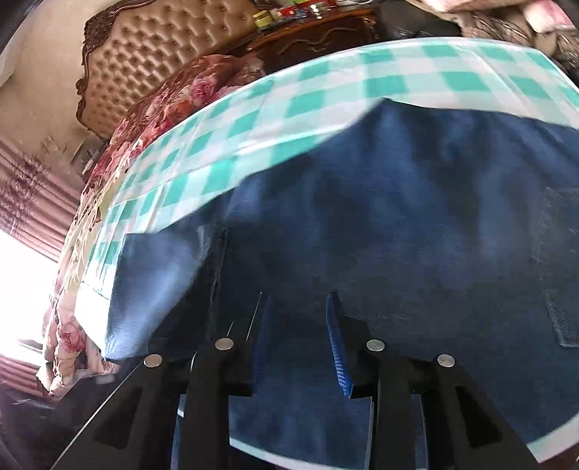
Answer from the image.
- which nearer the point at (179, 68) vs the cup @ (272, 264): Cup not found
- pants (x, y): (410, 238)
